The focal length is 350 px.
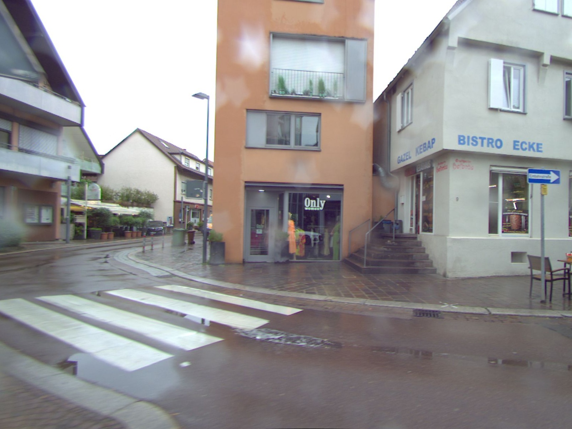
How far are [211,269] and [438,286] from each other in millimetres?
6612

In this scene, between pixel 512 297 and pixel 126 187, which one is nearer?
pixel 512 297

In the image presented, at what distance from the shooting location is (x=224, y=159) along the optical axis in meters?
13.2

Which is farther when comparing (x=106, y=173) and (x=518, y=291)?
(x=106, y=173)

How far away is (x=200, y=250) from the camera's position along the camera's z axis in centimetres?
1322

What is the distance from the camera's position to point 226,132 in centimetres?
1323

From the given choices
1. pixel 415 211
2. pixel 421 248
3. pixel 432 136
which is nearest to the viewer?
pixel 432 136

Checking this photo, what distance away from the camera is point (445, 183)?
9.76 metres

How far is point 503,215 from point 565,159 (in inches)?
112

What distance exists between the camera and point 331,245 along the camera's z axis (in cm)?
1367

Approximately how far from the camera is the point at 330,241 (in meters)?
13.5

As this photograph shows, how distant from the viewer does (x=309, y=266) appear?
44.1 ft

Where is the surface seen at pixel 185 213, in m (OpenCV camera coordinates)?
(-11.79, -0.10, 42.55)

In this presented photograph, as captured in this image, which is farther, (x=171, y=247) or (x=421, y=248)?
(x=171, y=247)

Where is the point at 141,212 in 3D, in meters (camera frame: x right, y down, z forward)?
(-13.37, -0.15, 33.90)

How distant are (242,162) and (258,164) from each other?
0.60 metres

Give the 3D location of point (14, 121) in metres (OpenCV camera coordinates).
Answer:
(-15.16, -4.98, 20.90)

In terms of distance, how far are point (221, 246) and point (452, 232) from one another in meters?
7.73

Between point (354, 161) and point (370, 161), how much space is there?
746 mm

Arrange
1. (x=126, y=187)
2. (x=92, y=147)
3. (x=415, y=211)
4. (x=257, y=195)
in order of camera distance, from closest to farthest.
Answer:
(x=415, y=211)
(x=257, y=195)
(x=126, y=187)
(x=92, y=147)

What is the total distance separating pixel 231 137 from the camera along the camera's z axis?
43.5 feet

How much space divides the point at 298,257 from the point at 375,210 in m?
3.59

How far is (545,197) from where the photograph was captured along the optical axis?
10324 mm
